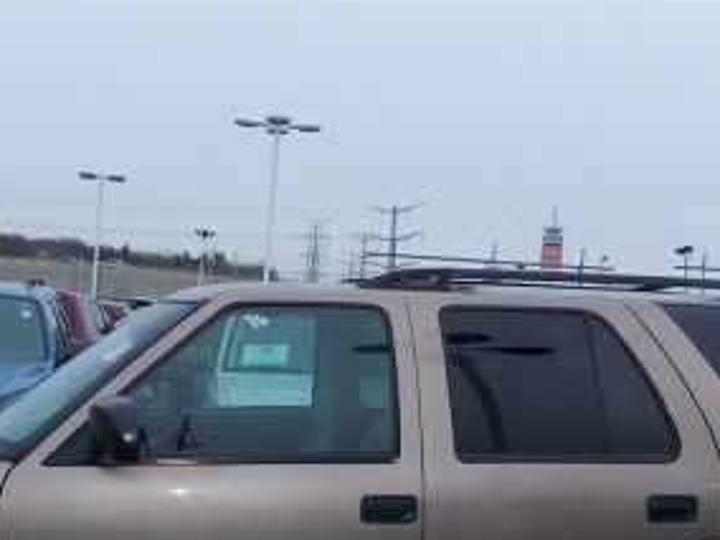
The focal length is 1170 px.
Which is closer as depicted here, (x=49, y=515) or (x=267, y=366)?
(x=49, y=515)

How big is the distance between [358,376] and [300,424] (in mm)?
248

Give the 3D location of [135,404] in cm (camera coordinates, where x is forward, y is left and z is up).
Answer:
(357, 69, -42)

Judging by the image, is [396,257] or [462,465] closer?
[462,465]

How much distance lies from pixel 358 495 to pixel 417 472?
7.9 inches

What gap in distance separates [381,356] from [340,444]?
1.07 feet

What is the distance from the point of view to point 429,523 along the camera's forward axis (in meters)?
3.59

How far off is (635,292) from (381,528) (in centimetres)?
140

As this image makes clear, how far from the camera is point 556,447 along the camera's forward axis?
3796 millimetres

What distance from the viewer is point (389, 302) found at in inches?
155

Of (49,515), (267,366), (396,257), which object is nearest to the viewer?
(49,515)

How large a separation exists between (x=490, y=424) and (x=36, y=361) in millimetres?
5151

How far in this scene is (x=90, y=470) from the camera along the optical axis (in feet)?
11.3

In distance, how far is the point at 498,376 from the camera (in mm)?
3859

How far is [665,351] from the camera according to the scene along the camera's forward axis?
13.1 feet

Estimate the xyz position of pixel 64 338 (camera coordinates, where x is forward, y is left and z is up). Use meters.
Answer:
(8.94, 2.29, -0.53)

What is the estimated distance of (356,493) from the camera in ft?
11.7

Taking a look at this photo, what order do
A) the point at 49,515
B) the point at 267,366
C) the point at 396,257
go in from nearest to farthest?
the point at 49,515, the point at 267,366, the point at 396,257

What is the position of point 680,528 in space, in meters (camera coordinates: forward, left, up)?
(3.76, -1.03, -0.83)

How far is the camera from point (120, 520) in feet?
11.2

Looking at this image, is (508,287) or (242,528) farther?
(508,287)

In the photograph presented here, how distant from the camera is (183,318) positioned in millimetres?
3796

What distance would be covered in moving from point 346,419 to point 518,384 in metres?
0.58
